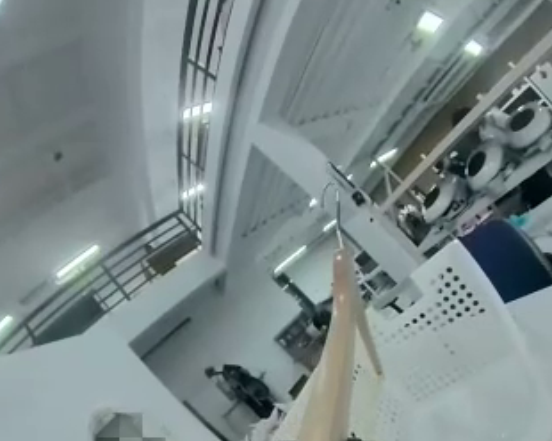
[request] Looking at this photo, is the spot at pixel <358, 66> farther from the camera than the spot at pixel <150, 408>?
A: Yes
B: No
[reply] A
[request] The spot at pixel <237, 184> further away than the spot at pixel <193, 246>?
A: Yes
B: No
[reply] B
[request] At what distance from the camera does the spot at pixel <524, 120> appear?
A: 0.6 m
B: 0.3 m
C: 1.2 m
[reply] C
[request] Compare the spot at pixel <499, 191> with the spot at pixel <251, 313>: which one is closer to the camera?
A: the spot at pixel <499, 191>
B: the spot at pixel <251, 313>
[reply] A
[request] need distance the spot at pixel <237, 184> to the spot at pixel <524, 120>
A: 2.5 m
B: 4.5 m
[reply] A
[request] Quick check: how far is the spot at pixel <251, 313> from the spot at pixel <150, 408>?
A: 3.3 m
B: 0.9 m
C: 1.7 m
D: 0.5 m
[reply] A
